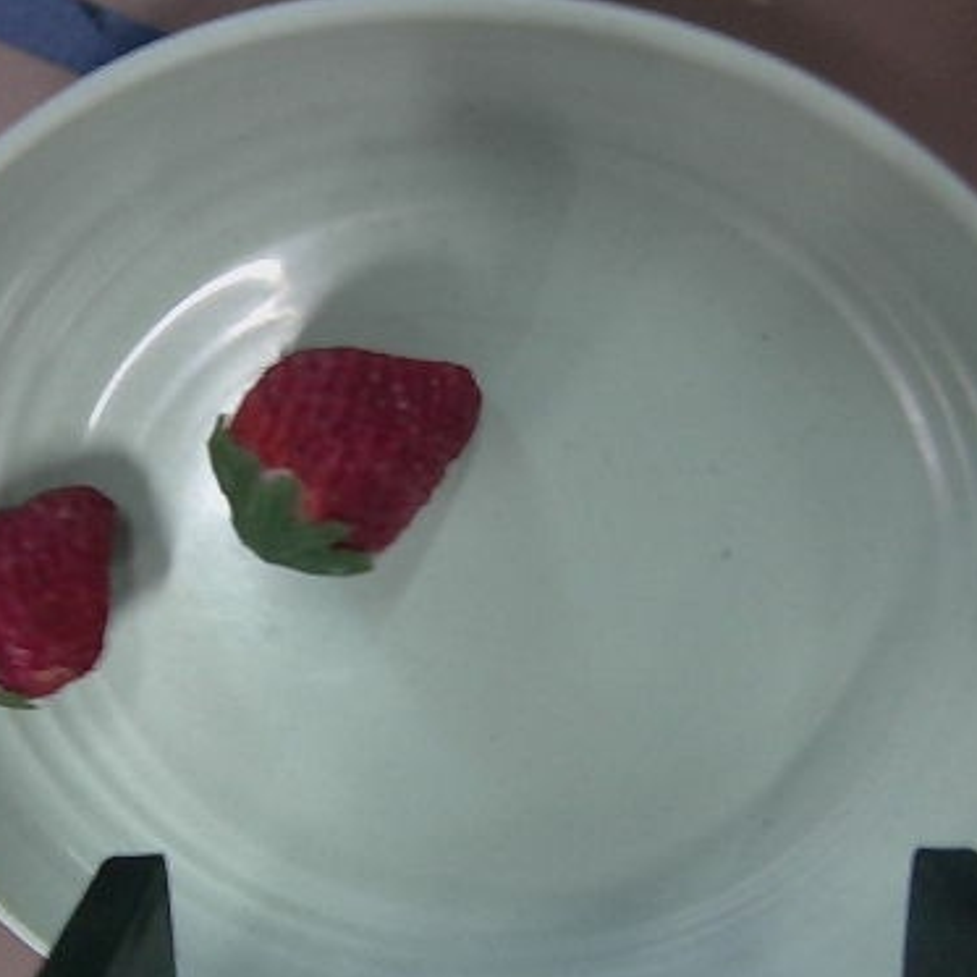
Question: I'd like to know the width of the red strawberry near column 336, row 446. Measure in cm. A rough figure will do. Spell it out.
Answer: Three centimetres.

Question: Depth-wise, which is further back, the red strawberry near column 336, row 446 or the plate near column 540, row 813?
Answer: The plate.

